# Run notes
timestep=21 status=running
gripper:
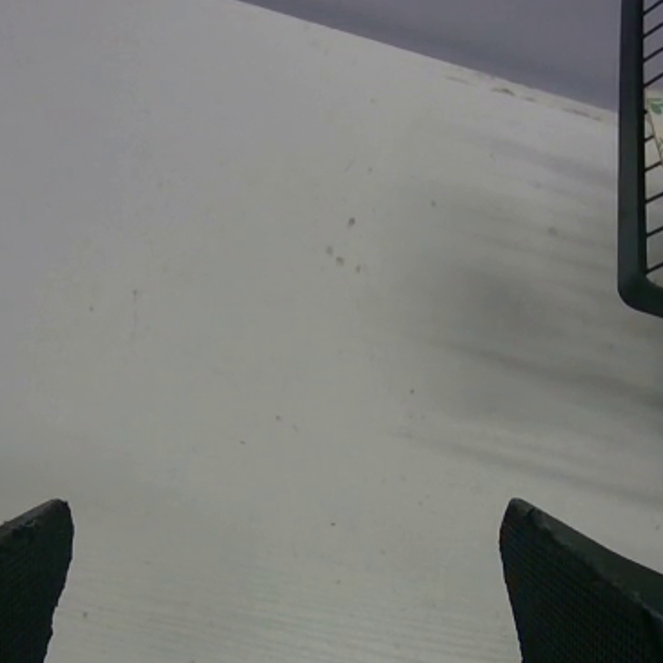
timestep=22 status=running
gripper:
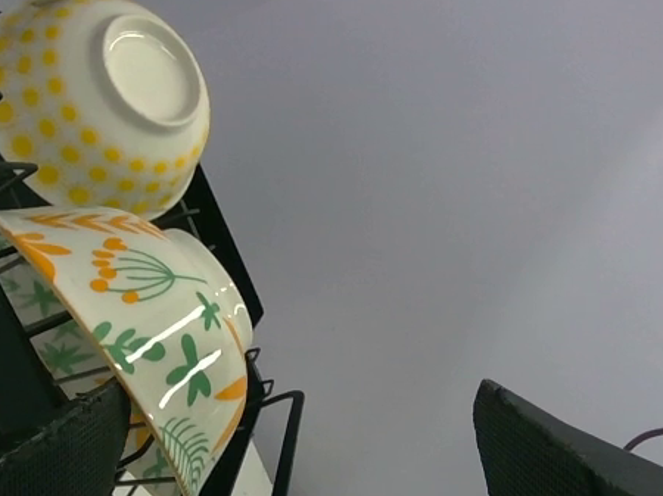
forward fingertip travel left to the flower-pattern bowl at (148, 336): 0.019 metres.
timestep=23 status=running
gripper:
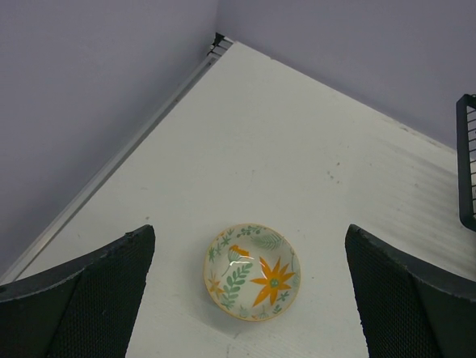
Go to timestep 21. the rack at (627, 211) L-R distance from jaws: Right by 0.159 metres.
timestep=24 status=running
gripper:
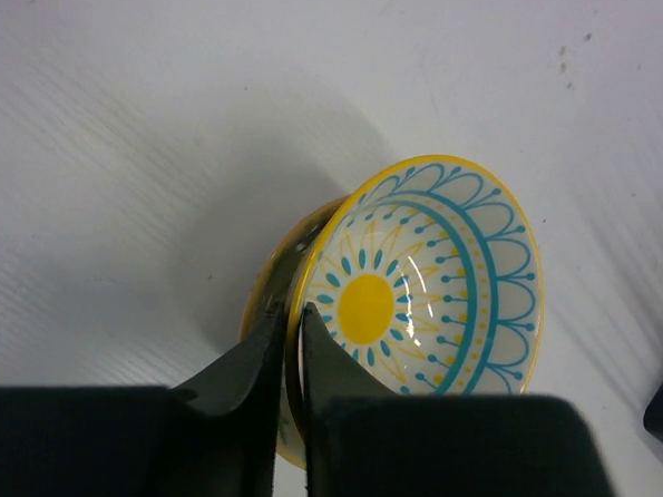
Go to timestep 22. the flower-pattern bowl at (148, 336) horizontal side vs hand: Left.
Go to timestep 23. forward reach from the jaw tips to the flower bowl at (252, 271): 0.130 metres.
